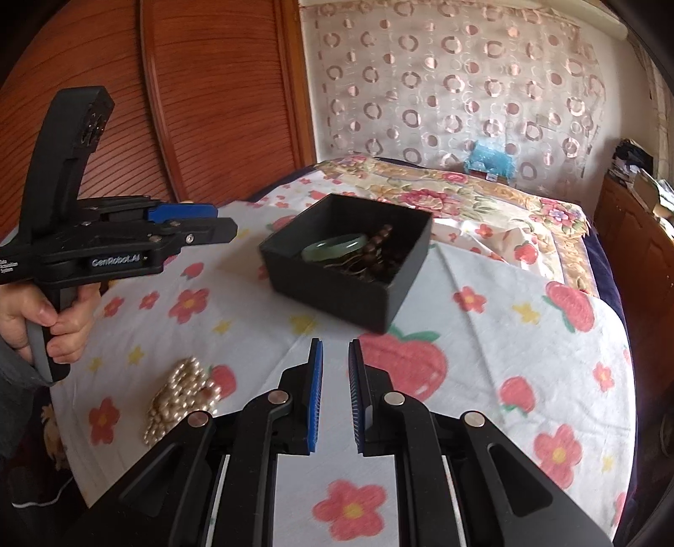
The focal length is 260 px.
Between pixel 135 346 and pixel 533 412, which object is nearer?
pixel 533 412

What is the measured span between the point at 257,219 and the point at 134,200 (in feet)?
0.83

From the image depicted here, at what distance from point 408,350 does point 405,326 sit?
0.083 ft

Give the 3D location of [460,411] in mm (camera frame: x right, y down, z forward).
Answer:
(89, 91, 154)

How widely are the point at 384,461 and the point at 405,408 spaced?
0.10 metres

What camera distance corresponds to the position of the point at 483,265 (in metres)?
0.27

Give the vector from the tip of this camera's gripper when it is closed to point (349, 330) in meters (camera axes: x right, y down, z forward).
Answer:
(0.010, 0.004, 0.092)

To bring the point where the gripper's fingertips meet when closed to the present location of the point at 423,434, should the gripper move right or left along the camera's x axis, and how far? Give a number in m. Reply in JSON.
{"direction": "right", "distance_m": 0.024}

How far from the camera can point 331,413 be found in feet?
0.55

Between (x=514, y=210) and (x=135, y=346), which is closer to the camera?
(x=135, y=346)

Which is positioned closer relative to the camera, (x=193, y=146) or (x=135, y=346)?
(x=135, y=346)

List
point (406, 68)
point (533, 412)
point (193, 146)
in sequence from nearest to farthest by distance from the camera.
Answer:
point (533, 412), point (193, 146), point (406, 68)

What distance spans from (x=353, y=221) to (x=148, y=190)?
2.660ft

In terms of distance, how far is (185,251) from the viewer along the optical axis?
13.89 inches

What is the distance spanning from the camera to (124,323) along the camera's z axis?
246 millimetres

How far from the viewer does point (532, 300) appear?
0.716ft

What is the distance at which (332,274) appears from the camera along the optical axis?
195 millimetres

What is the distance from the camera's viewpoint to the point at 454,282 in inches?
9.87

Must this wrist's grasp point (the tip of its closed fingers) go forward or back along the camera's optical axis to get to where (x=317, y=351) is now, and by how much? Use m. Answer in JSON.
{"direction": "back", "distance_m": 0.021}

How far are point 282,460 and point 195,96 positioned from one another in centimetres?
106.0

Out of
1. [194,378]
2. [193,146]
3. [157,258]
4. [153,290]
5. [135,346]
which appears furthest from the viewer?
[193,146]

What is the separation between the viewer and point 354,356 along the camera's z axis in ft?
0.35

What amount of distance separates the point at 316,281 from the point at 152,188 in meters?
0.86

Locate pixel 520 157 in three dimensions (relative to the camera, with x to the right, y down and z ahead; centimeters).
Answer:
(135.2, -92.2, 136.8)

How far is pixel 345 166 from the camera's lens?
1.26 metres

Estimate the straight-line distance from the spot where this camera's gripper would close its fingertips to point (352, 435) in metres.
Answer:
0.07

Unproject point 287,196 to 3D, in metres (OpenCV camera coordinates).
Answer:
(-0.185, -0.339, 0.956)
